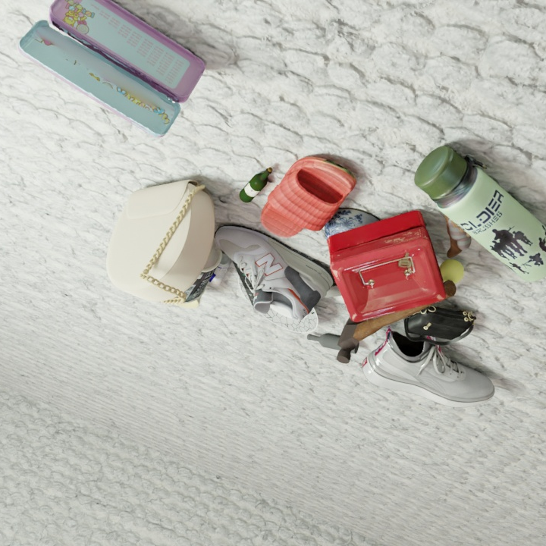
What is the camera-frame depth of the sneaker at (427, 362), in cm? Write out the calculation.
Edge pixels: (368, 354), (492, 397)
Physical span across the line of sight ≈ 25.6 cm
Apparent span = √((492 - 368)² + (397 - 354)²) = 131 px
Focal length ≈ 700 px
Depth = focal length · physical span / apparent span = 700 · 25.6 / 131 = 136.8 cm
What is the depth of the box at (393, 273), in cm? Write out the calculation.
Edge pixels: (335, 282), (435, 253)
Physical span across the line of sight ≈ 16.1 cm
Apparent span = √((435 - 335)² + (282 - 253)²) = 104 px
Depth = focal length · physical span / apparent span = 700 · 16.1 / 104 = 108.4 cm
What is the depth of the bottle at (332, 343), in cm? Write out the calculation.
Edge pixels: (307, 335), (358, 346)
Physical span across the line of sight ≈ 11.2 cm
Apparent span = √((358 - 307)² + (346 - 335)²) = 52 px
Depth = focal length · physical span / apparent span = 700 · 11.2 / 52 = 150.8 cm
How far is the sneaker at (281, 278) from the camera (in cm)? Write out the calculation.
Edge pixels: (215, 234), (327, 293)
Physical span across the line of sight ≈ 23.2 cm
Apparent span = √((327 - 215)² + (293 - 234)²) = 127 px
Depth = focal length · physical span / apparent span = 700 · 23.2 / 127 = 127.9 cm
